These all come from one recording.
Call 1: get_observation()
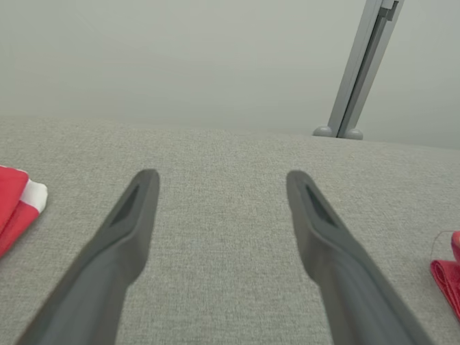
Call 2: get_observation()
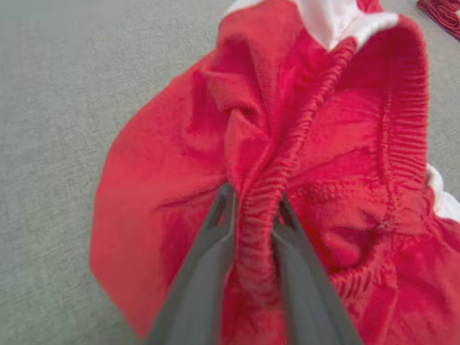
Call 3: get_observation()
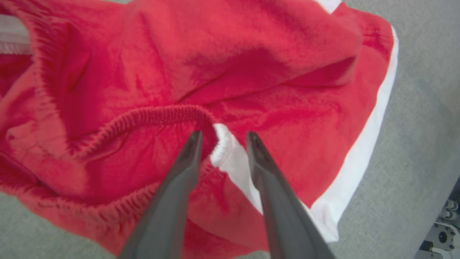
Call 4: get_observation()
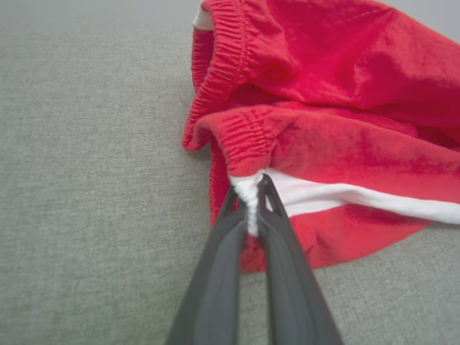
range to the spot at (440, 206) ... 0.140m
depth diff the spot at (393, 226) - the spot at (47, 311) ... 0.040m
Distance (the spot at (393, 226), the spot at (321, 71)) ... 0.122m
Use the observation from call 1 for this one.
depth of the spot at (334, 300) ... 0.071m
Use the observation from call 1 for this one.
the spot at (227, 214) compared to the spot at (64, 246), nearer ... The spot at (64, 246)
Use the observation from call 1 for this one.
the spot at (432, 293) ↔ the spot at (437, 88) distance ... 0.588m
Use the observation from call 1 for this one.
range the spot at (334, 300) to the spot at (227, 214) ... 0.200m
